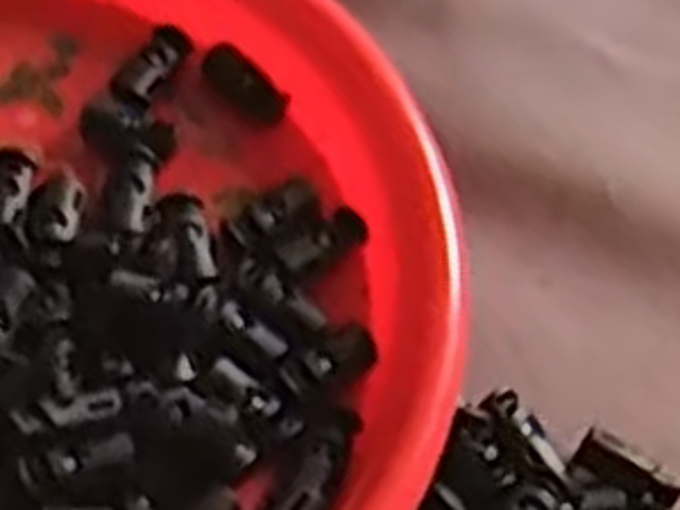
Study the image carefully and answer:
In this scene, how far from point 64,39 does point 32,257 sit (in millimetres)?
78

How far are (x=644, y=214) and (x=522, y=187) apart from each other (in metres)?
0.035

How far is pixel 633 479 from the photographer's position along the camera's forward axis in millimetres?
385

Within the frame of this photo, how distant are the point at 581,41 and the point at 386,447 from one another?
15.3cm

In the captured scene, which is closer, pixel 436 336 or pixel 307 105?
pixel 436 336

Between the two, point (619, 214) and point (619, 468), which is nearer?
point (619, 468)

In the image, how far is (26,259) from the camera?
393mm

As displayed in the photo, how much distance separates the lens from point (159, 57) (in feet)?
1.439

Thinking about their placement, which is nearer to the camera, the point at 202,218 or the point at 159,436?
the point at 159,436

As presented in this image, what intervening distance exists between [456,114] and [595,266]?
5.8 centimetres

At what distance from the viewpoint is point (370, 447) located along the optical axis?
0.379m

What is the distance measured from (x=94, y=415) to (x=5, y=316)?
3.6 cm

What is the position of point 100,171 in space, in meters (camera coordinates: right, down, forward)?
(-0.065, -0.023, 0.422)

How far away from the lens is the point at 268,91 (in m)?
0.435

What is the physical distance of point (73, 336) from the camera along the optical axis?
38.5cm

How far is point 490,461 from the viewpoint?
0.385 m

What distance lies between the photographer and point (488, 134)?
0.436 metres

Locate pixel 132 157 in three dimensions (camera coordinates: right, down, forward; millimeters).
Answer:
(-56, -26, 421)

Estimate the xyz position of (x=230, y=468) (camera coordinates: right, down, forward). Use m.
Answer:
(-0.027, 0.052, 0.376)

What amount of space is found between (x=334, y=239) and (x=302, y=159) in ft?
0.094

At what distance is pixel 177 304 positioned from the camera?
38.6cm
